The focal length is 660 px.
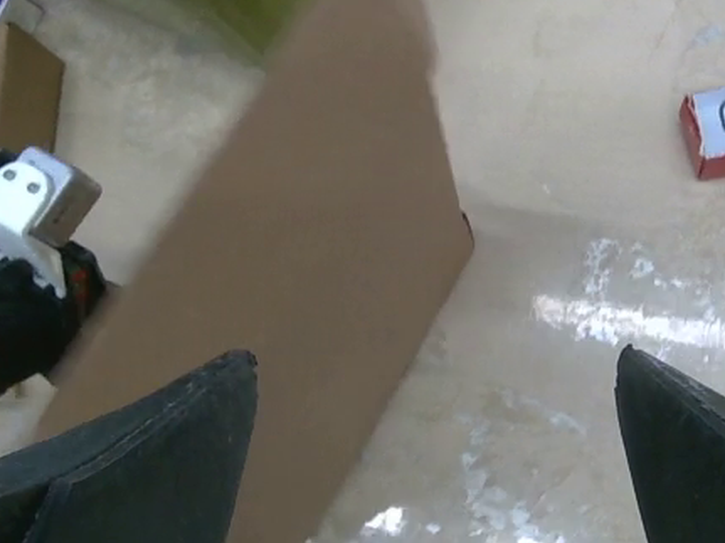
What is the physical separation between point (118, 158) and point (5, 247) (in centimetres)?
24.7

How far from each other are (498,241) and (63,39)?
46.2 centimetres

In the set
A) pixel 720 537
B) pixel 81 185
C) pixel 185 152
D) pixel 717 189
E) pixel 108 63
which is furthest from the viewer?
pixel 108 63

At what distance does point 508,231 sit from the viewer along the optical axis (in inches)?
18.76

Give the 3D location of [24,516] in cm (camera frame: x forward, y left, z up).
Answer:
(7.1, 3.5, -2.5)

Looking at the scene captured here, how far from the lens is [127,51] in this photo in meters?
0.628

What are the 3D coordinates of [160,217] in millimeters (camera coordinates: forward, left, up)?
(580, 168, 45)

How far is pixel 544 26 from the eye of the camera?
0.497m

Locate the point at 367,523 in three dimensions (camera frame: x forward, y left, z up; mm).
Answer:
(471, -4, -181)

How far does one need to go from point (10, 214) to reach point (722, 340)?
0.425 meters

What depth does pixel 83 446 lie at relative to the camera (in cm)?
9.4

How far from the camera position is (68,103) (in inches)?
25.16

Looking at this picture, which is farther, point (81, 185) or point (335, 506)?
point (335, 506)

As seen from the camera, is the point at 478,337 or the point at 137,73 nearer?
the point at 478,337

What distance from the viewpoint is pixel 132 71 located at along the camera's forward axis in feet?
2.040

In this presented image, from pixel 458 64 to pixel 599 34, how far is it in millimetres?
109

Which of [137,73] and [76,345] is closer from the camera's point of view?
[76,345]

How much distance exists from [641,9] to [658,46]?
0.108ft

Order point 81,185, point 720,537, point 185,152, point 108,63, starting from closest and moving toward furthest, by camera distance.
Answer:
1. point 720,537
2. point 81,185
3. point 185,152
4. point 108,63

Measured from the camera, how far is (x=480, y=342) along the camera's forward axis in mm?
468

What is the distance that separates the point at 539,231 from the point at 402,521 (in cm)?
22.9

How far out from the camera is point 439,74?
0.520m

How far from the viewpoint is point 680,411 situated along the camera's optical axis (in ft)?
0.341
